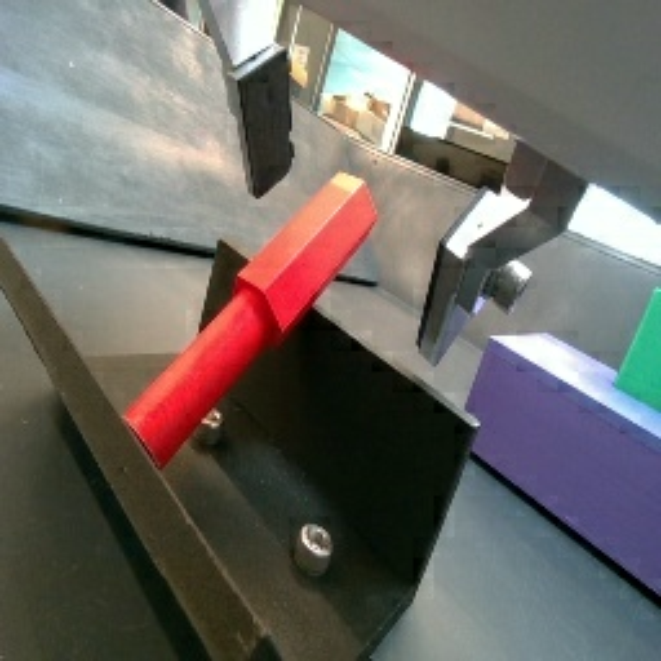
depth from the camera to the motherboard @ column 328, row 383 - Not in view
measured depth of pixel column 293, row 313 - 13 cm
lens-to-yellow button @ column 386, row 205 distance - No yellow button in this image
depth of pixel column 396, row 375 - 12 cm
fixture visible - Yes
